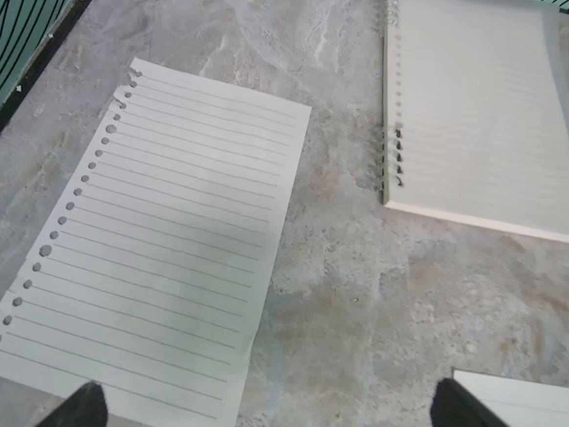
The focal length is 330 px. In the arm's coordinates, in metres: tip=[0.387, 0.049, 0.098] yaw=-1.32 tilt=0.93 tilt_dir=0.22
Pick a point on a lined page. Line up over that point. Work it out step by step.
Lined page: pixel (155, 241)
Where the gripper would land: (260, 384)
Offset right in the image ≈ -0.067 m
Offset up in the image ≈ 0.076 m
Image right, in the arm's axes = (cos(yaw), sin(yaw)) = (cos(-1.32), sin(-1.32)) = (0.248, -0.969)
Image up, in the arm's axes = (-sin(yaw), cos(yaw)) = (0.969, 0.248)
Move = offset right · image right + offset up · image up = -0.067 · (0.248, -0.969) + 0.076 · (0.969, 0.248) = (0.057, 0.084) m
New position = tip + move = (0.387, 0.049) + (0.057, 0.084) = (0.444, 0.133) m
Distance to move = √(0.057² + 0.084²) = 0.102 m
Lined up before the move (within 0.02 m)? 0.102 ≥ 0.02, so no
